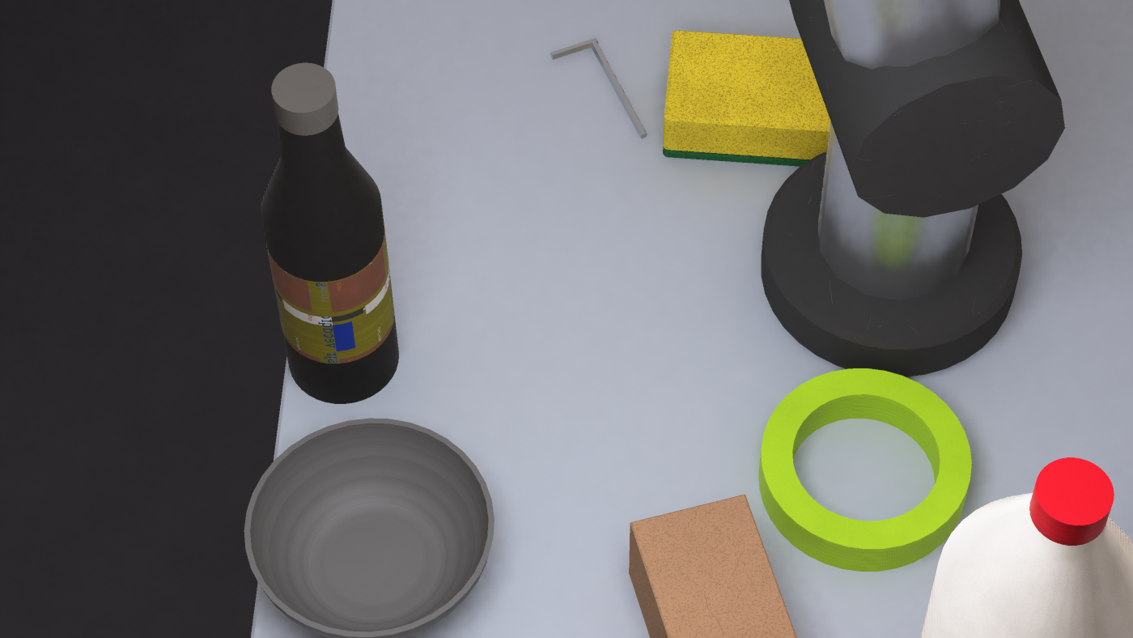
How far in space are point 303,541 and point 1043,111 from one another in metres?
0.431

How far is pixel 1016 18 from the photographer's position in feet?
4.024

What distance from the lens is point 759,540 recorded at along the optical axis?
1260 mm

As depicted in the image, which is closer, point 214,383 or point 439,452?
point 439,452

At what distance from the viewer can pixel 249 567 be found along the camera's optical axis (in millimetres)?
2122

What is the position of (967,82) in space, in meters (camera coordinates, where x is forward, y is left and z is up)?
(1.186, -0.186, 0.109)

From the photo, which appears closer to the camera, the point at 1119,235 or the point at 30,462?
the point at 1119,235

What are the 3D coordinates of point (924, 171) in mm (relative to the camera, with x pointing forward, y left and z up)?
(1237, -173, 71)

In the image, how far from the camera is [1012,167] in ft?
4.104

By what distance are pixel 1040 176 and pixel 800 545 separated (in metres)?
0.281

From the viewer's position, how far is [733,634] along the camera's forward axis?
4.041 ft

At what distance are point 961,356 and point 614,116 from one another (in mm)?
252

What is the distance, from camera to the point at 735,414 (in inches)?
53.72

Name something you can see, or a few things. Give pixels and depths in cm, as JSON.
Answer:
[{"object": "hex key", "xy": [609, 75], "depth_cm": 148.9}, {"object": "bowl", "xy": [369, 529], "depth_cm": 132.3}]

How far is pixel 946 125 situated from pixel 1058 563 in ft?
0.939

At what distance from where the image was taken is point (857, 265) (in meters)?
1.349

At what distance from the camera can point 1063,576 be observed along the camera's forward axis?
995mm

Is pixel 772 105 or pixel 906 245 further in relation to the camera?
pixel 772 105
